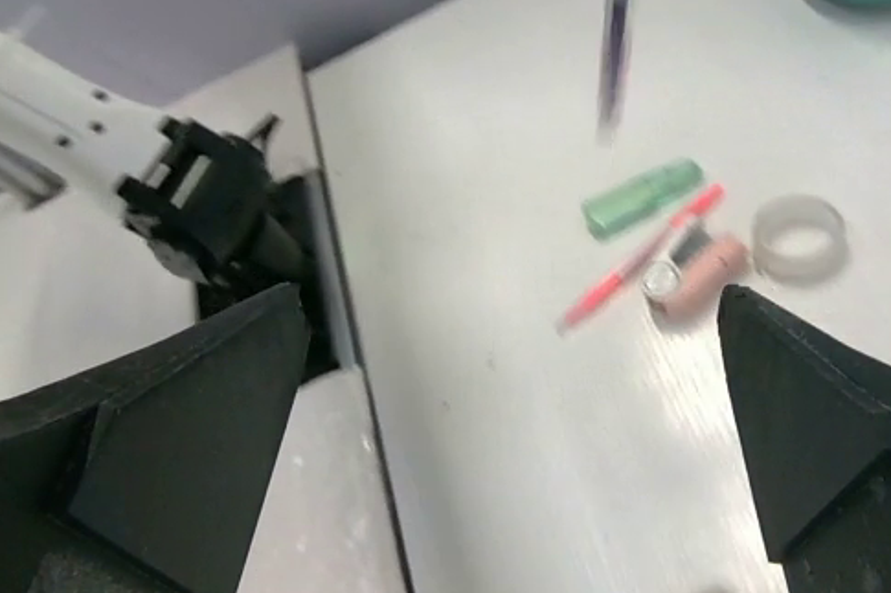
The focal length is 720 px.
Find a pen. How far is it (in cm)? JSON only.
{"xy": [592, 300], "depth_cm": 46.5}
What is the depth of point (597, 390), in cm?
43.2
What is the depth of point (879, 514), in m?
0.08
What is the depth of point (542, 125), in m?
0.57
